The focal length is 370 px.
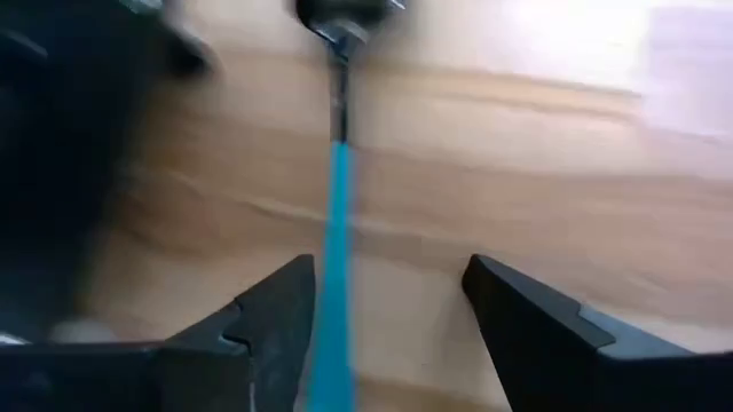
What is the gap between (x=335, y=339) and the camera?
102 millimetres

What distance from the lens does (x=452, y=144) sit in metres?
0.109

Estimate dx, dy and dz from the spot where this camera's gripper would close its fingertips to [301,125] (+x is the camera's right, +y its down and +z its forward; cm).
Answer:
(-3.0, -4.4, 0.2)

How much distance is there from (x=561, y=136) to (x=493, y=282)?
2.06 inches

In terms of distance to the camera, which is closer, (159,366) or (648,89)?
(159,366)

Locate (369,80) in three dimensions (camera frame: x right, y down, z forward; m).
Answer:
(0.000, -0.039, 0.112)

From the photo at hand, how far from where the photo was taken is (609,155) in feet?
0.360

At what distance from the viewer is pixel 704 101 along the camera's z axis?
0.363 ft

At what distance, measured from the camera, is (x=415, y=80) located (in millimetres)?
111

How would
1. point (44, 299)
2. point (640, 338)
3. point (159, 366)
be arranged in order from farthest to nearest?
point (44, 299) > point (640, 338) > point (159, 366)

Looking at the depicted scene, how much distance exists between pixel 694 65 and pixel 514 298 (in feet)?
0.322

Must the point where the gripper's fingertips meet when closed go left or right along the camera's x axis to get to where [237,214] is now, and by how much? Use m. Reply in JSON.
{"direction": "left", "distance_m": 0.048}

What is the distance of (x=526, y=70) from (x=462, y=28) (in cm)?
2.4

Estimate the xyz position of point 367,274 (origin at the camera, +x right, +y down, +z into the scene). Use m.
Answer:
(-0.001, 0.018, 0.103)

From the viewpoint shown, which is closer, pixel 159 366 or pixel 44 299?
pixel 159 366

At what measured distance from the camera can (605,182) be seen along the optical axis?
0.356 feet

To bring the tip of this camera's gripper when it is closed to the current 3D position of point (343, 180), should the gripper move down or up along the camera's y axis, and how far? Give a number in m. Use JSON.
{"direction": "up", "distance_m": 0.027}

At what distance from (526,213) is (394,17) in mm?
73

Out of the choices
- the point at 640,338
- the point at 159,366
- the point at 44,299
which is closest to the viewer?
the point at 159,366

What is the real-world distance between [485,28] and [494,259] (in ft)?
0.235

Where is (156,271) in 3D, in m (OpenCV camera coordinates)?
(-0.061, 0.018, 0.106)

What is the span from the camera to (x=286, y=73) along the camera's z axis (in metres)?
0.114

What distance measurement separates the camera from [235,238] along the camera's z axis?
0.107m

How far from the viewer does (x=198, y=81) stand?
11.4cm

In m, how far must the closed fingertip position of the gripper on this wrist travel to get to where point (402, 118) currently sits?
0.046

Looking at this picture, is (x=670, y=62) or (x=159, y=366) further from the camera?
(x=670, y=62)

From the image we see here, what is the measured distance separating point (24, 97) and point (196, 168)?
51 mm
